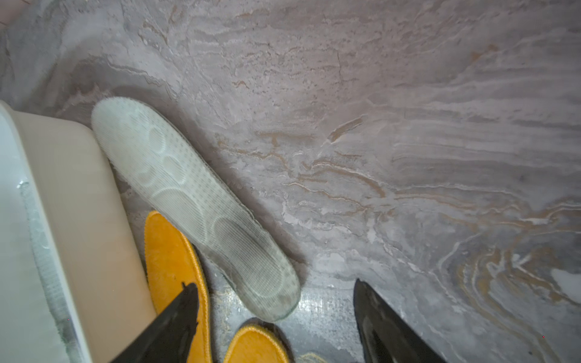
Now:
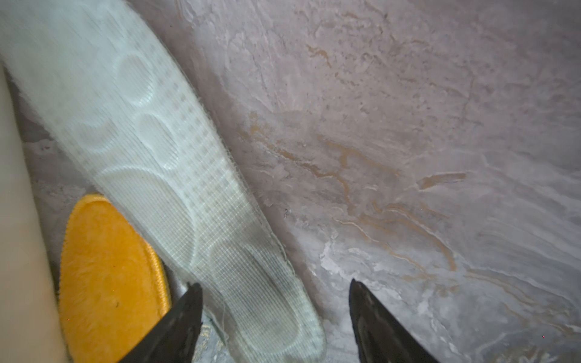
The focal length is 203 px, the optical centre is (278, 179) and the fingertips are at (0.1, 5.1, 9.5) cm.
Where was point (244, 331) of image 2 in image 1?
[247, 282]
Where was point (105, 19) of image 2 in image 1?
[138, 115]
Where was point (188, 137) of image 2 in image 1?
[186, 160]
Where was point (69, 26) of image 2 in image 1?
[126, 125]
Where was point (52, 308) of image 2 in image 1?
[145, 287]
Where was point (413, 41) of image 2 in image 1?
[290, 49]
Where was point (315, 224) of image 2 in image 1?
[271, 192]
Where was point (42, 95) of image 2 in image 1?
[122, 164]
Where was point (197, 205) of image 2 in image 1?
[200, 200]
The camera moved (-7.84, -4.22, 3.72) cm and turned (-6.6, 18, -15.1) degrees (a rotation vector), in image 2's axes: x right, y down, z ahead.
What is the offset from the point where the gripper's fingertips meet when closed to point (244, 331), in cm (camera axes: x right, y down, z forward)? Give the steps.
Same point in image 1: (247, 282)
Lens distortion: small
Without the rotation = (247, 282) rotated by (6.6, -18, 15.1) degrees = (154, 244)
Parallax in x = 154 - 244 = -90 px
Pixels from centre = 154 - 278 = -124 px
Depth = (focal length * move right - pixels from centre * move ahead) / parallax = (203 * (-7.84) - (-124) * 3.72) / (-90) = (-1591.52 - (-461.28)) / (-90) = -1130.24 / (-90) = 12.6 cm
Right of the camera: about -2.1 cm
Down from the camera: about 8.8 cm
Offset = (right, down, depth) - fingertips = (-2.1, 8.8, 12.6) - (0.1, 5.1, 9.5) = (-2.2, 3.7, 3.1) cm
Between the fingers? no
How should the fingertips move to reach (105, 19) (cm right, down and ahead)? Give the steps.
Same point in image 1: (138, 115)
Lens distortion: small
Without the rotation = (138, 115) rotated by (6.6, -18, 15.1) degrees = (36, 0)
Parallax in x = 36 - 105 = -69 px
Pixels from centre = 36 - 278 = -242 px
Depth = (focal length * move right - pixels from centre * move ahead) / parallax = (203 * (-7.84) - (-242) * 3.72) / (-69) = (-1591.52 - (-900.24)) / (-69) = -691.28 / (-69) = 10.0 cm
Right of the camera: about -8.5 cm
Down from the camera: about -7.4 cm
Offset = (right, down, depth) - fingertips = (-8.5, -7.4, 10.0) - (0.1, 5.1, 9.5) = (-8.6, -12.5, 0.5) cm
Between the fingers? no
